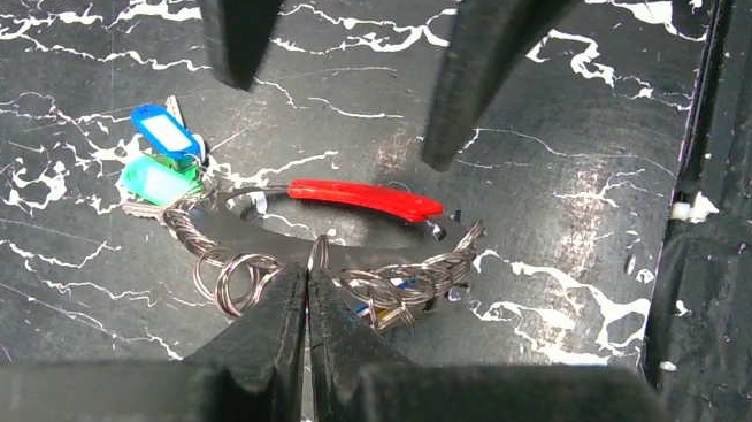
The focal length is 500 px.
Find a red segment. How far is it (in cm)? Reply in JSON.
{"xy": [413, 207], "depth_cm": 21.5}
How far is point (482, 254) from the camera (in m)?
0.234
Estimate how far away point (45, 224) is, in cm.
29.0
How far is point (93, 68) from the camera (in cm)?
31.5
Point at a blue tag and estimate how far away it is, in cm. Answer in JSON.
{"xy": [169, 136], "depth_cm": 26.7}
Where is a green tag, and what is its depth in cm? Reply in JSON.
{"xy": [155, 182], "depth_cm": 25.8}
